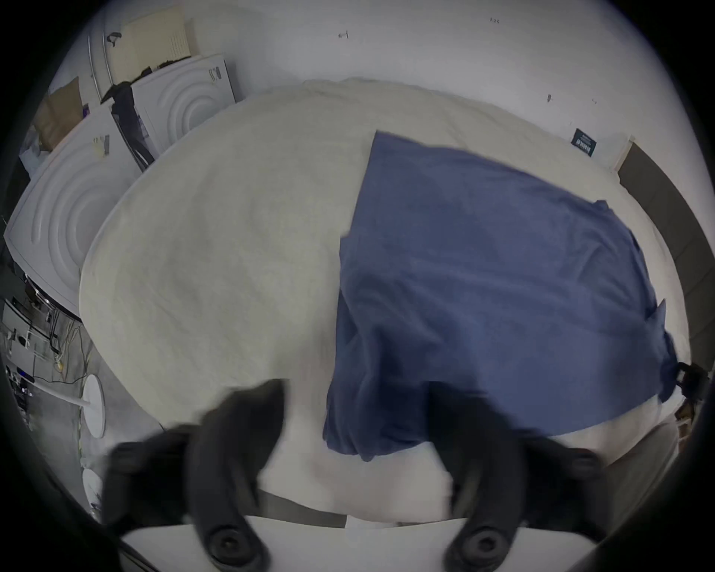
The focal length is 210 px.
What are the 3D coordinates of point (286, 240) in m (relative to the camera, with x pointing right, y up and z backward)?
(-0.065, 0.043, -0.184)

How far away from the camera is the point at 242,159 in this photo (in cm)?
26.7

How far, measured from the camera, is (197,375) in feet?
0.42

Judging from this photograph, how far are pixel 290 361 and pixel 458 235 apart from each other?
19.0cm

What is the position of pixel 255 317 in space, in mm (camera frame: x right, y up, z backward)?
(-79, -24, -151)

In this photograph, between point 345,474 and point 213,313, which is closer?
point 345,474

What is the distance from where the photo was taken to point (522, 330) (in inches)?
6.11

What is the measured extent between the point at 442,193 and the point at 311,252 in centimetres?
16.1

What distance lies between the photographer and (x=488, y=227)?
0.609 ft

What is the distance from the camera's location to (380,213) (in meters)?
0.20

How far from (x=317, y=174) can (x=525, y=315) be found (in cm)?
27.3

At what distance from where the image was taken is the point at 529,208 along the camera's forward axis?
203 mm

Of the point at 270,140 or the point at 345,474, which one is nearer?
the point at 345,474

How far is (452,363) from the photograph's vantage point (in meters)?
0.14

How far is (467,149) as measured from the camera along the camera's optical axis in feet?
0.87

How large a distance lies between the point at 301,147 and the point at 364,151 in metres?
0.10

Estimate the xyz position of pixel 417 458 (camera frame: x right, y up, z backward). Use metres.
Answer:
(0.040, -0.114, -0.107)

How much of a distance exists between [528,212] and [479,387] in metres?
0.22

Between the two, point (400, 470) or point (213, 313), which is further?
point (213, 313)

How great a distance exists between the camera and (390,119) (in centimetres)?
31.3

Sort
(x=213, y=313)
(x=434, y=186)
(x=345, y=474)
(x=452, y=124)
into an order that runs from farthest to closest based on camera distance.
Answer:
(x=452, y=124) > (x=434, y=186) > (x=213, y=313) > (x=345, y=474)

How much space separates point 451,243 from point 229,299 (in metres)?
0.21

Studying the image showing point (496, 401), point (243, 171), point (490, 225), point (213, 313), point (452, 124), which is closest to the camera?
point (496, 401)
